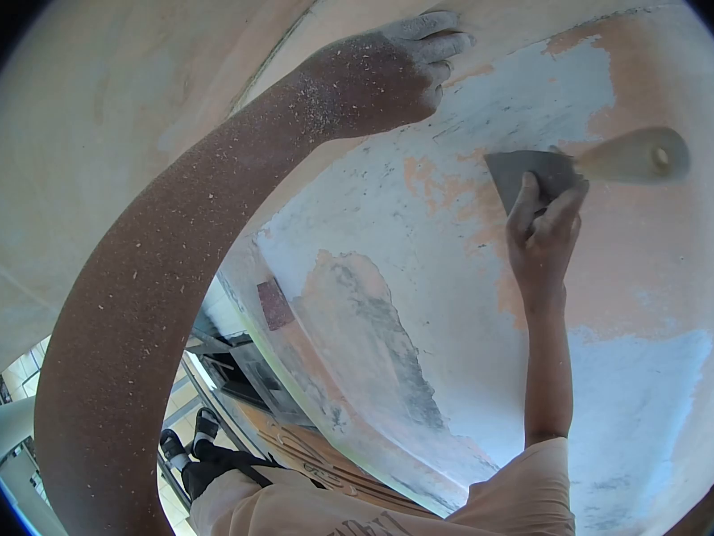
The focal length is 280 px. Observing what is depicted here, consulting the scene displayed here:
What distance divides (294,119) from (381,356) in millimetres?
418

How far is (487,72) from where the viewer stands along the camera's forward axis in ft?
0.658

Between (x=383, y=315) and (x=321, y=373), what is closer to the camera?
(x=383, y=315)

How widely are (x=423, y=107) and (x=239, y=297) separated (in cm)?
47.6

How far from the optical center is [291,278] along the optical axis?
0.531 m

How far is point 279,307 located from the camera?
0.545 meters

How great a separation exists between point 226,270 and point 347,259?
25.9 cm

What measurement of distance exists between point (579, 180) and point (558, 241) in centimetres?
5.0

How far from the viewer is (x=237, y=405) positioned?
2386 millimetres

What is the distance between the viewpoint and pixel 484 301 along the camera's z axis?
0.310 m

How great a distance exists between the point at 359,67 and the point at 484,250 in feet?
0.767

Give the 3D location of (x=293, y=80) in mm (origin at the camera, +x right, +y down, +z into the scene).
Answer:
(-38, -107, 128)

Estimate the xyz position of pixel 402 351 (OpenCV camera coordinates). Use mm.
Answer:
(74, 136, 432)

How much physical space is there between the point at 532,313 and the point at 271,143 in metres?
0.249

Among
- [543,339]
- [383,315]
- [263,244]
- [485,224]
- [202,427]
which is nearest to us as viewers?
[543,339]

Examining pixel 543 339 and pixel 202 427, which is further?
pixel 202 427

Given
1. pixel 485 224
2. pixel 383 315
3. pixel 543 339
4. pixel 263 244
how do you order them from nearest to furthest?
pixel 543 339, pixel 485 224, pixel 383 315, pixel 263 244

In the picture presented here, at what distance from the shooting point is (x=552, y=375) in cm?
22.2

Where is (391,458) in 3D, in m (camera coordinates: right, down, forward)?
(0.081, 0.465, 0.549)

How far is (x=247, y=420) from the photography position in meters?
2.389

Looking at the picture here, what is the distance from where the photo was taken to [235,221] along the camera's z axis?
10.9 centimetres

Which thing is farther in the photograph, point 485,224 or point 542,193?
point 485,224

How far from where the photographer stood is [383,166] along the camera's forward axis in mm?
316
